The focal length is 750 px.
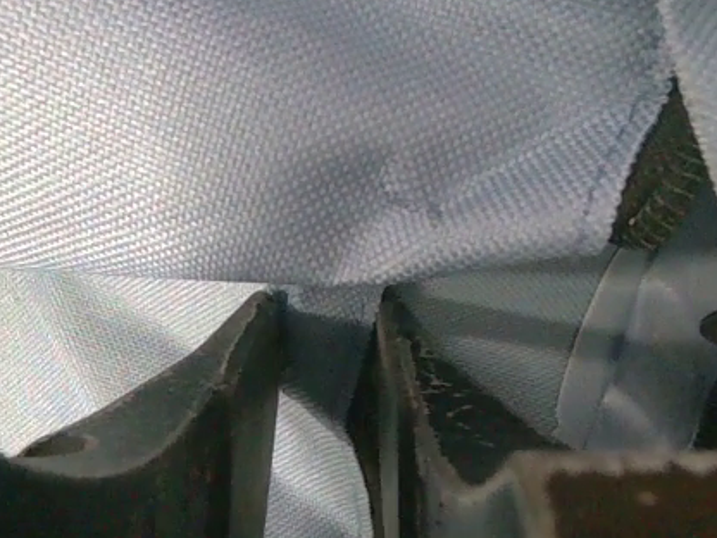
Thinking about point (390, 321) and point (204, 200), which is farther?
point (390, 321)

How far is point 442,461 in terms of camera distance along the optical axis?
7.0 centimetres

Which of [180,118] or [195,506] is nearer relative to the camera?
[195,506]

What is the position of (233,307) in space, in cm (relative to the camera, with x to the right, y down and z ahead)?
(-2.4, 0.7, 14.5)

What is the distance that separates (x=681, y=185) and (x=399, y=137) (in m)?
0.036

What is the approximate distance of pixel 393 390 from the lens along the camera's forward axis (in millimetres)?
107

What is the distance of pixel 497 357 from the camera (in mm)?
126

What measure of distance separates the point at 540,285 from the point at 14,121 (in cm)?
8.1

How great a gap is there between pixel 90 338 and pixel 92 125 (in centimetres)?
7.3

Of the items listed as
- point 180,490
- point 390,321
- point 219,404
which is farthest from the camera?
point 390,321

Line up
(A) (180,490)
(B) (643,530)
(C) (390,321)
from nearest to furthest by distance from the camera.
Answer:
(B) (643,530)
(A) (180,490)
(C) (390,321)

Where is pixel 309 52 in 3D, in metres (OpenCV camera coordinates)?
(-0.006, -0.028, 0.094)

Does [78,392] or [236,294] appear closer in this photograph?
[236,294]

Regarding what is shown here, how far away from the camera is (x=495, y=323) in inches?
4.83

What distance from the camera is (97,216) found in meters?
0.105

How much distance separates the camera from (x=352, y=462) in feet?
0.482

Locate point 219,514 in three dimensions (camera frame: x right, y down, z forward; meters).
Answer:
(-0.016, 0.029, 0.089)

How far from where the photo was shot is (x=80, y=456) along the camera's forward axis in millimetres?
72

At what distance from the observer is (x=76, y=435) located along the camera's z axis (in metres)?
0.082

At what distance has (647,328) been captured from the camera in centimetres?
11.5

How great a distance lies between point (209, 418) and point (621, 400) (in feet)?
0.225

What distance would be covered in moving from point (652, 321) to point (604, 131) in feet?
0.120

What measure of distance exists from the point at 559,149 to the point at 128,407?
62 millimetres
